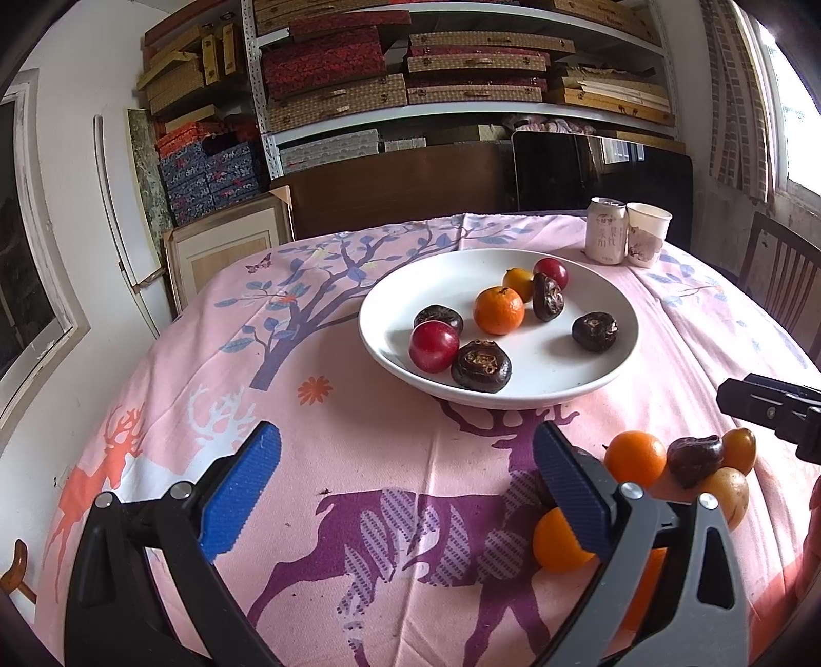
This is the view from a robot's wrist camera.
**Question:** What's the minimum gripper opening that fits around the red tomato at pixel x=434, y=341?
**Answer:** Something like 35 mm.

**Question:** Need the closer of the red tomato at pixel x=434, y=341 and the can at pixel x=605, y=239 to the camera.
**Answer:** The red tomato is the nearer one.

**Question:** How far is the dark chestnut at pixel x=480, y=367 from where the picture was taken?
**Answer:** I'd say 211 mm.

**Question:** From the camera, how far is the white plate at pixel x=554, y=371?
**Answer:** The depth is 225 mm.

